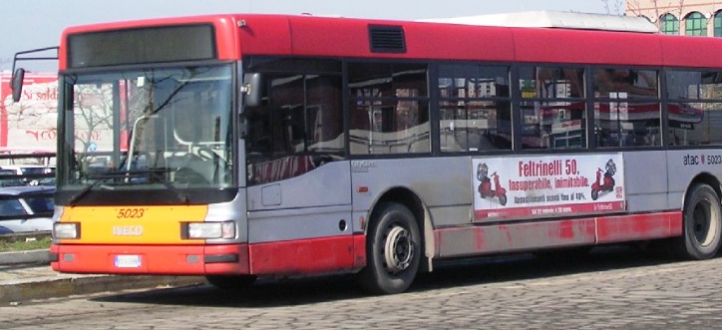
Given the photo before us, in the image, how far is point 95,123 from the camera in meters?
14.3

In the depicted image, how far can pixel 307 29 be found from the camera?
1434 centimetres

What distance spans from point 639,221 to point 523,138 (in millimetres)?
2403

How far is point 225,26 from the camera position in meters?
13.6

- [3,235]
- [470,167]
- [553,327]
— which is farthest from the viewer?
[3,235]

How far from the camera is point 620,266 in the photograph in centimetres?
1870

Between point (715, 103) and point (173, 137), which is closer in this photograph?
point (173, 137)

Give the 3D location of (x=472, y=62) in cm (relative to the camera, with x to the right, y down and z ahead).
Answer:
(128, -118, 1620)

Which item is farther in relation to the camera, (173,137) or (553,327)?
(173,137)

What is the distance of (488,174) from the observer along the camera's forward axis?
1619cm

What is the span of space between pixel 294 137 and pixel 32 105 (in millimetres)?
37123

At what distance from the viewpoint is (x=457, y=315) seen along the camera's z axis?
1244cm

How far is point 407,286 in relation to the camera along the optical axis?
1516cm

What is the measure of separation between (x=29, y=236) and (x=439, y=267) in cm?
580

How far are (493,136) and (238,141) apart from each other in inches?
157

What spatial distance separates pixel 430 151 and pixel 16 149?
37927mm

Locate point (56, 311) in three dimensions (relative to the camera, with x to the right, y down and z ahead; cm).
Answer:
(-298, 143, 1378)

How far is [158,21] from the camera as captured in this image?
14.1 m

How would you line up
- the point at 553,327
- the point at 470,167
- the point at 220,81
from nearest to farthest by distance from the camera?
1. the point at 553,327
2. the point at 220,81
3. the point at 470,167

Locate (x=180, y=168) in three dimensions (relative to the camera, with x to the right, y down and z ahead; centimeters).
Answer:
(-174, 4, 1359)

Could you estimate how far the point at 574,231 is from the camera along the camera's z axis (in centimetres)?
1720

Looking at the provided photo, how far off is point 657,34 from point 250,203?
7.89 meters

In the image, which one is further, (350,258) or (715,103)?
(715,103)
